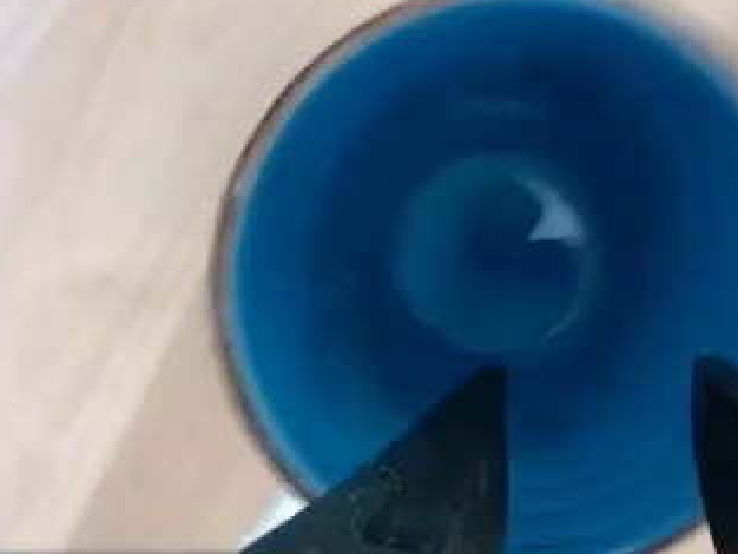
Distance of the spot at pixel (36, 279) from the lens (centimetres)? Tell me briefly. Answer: From the viewpoint of this photo, the spot at pixel (36, 279) is 21.4 cm away.
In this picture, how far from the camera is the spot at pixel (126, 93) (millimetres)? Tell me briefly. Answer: The spot at pixel (126, 93) is at a depth of 208 mm.
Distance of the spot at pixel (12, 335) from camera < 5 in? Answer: No
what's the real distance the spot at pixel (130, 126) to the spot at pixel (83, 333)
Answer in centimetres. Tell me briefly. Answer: Between the spot at pixel (130, 126) and the spot at pixel (83, 333), the distance is 5.4 cm.
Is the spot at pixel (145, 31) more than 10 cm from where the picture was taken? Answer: Yes
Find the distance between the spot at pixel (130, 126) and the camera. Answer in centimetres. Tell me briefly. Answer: The depth of the spot at pixel (130, 126) is 20.9 cm.
